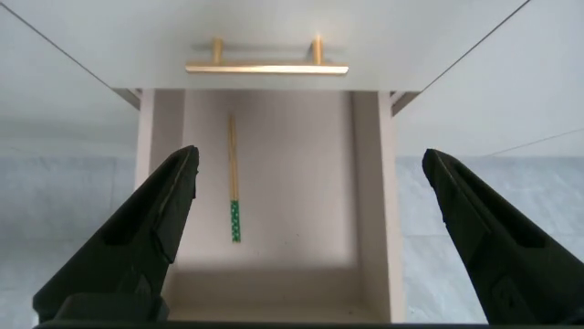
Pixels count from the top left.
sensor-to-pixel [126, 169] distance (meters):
0.876
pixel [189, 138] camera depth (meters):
0.529
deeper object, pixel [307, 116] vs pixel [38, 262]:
pixel [38, 262]
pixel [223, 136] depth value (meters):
0.539
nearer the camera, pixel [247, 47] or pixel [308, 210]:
pixel [247, 47]
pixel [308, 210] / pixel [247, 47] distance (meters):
0.316
